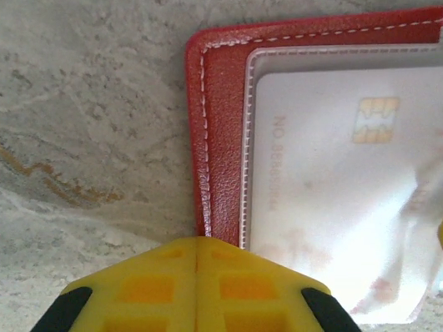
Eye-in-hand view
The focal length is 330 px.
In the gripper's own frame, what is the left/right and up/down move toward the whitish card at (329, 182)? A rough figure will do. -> right: 4 cm; up: 2 cm
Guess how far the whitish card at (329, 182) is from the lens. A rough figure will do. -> 9 cm
